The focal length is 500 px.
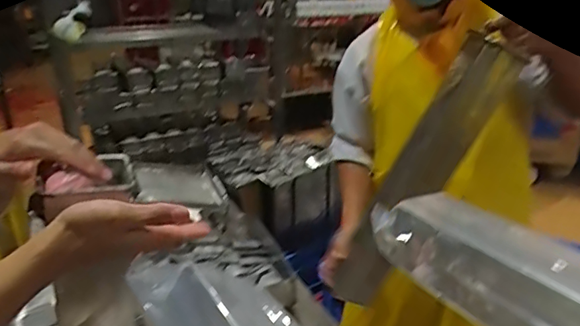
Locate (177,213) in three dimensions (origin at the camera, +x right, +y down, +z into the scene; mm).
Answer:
(-109, 49, 483)

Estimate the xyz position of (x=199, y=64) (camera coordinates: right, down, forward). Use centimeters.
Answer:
(-44.6, -48.5, 246.7)

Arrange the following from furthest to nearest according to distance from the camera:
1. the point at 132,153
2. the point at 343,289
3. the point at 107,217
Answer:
the point at 132,153 > the point at 343,289 > the point at 107,217

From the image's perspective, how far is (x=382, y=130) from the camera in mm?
1214

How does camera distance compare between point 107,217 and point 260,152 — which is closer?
point 107,217

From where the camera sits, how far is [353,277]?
110.4cm

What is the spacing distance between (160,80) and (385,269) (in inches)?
68.57

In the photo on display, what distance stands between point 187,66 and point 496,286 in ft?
7.047

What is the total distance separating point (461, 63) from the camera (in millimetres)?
1001

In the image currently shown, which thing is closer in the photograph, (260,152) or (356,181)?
(356,181)

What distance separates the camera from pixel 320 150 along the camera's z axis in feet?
6.983

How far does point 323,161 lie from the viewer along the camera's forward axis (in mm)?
2142

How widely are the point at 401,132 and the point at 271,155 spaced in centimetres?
97.7

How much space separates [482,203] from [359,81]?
0.401m

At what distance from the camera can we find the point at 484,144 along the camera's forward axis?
107.8 cm

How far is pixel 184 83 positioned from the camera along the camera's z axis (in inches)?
97.24

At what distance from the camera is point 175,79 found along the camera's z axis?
8.048 feet

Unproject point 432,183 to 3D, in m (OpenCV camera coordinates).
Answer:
(0.288, 0.042, 1.007)

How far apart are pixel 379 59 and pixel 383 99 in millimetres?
95

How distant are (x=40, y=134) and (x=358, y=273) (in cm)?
73.7

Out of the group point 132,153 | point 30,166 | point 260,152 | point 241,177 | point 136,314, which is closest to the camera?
point 30,166

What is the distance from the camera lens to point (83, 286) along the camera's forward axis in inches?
22.29

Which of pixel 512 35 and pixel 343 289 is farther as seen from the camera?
pixel 343 289
